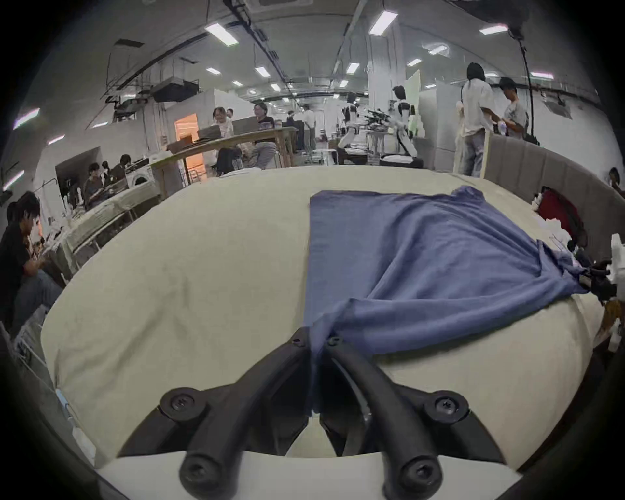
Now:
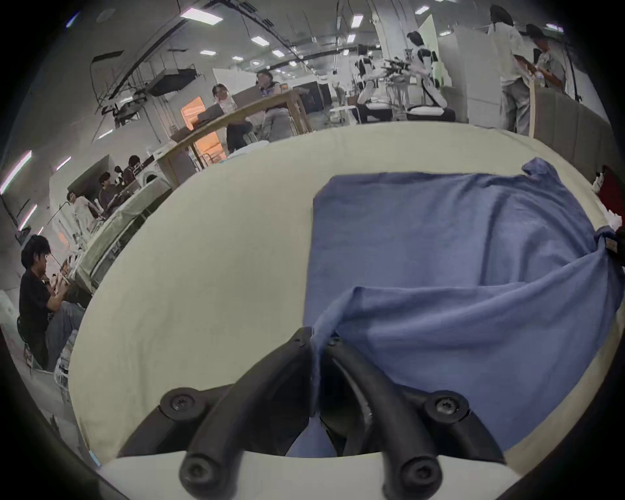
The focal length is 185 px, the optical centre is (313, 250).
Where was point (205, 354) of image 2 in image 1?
[249, 257]
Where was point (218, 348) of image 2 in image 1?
[259, 253]
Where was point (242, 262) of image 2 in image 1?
[268, 223]
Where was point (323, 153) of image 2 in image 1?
[312, 180]
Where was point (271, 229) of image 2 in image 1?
[284, 211]
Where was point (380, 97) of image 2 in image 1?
[358, 143]
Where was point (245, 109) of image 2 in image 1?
[242, 136]
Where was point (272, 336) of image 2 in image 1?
[295, 244]
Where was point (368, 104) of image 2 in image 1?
[347, 148]
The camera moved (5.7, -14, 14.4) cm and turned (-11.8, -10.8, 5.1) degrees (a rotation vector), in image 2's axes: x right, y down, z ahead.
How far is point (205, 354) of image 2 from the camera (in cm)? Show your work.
Match in image 1: (249, 257)
Lens distortion: too large to triangulate
Depth by eye ≈ 13.9 cm
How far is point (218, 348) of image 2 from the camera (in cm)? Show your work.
Match in image 1: (259, 253)
Lens distortion: too large to triangulate
Depth by eye ≈ 14.2 cm
